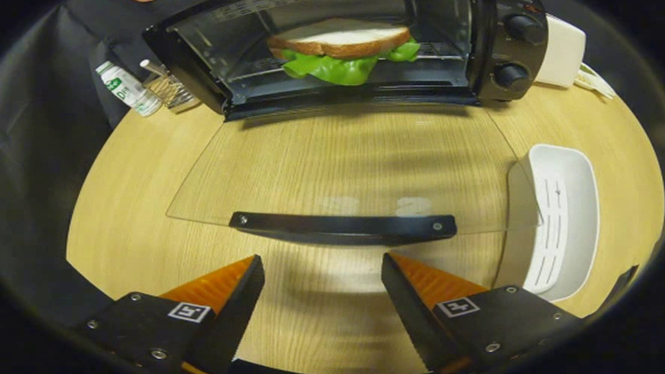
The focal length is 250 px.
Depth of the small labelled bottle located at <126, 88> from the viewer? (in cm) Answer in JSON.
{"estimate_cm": 36.3}
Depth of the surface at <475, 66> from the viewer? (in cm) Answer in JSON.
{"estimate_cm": 18.2}
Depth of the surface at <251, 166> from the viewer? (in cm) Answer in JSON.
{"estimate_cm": 26.3}
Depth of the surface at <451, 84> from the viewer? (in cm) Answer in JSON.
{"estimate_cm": 21.5}
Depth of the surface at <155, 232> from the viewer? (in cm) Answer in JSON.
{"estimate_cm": 26.2}
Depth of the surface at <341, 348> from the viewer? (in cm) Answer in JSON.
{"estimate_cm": 16.0}
